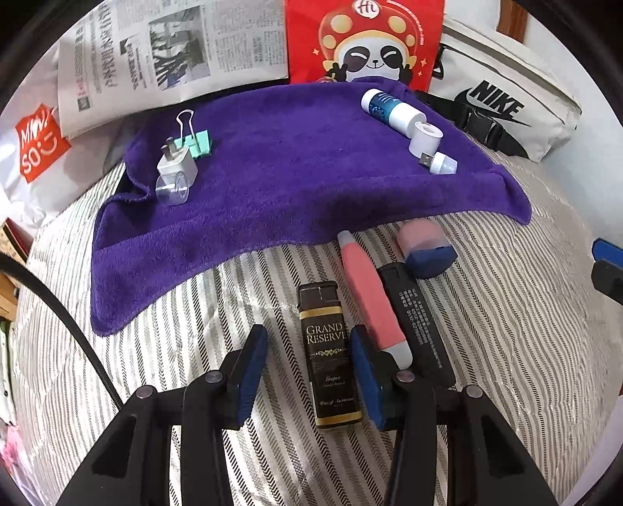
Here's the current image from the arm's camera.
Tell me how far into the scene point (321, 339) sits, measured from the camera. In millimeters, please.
About 115 millimeters.
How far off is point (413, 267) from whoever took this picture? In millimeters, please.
About 132 millimeters.
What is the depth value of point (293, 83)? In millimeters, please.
About 233 millimeters.
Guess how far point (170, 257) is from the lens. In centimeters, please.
About 12.3 centimeters.
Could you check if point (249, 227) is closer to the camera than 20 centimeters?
Yes.
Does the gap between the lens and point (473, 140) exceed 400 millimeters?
No.
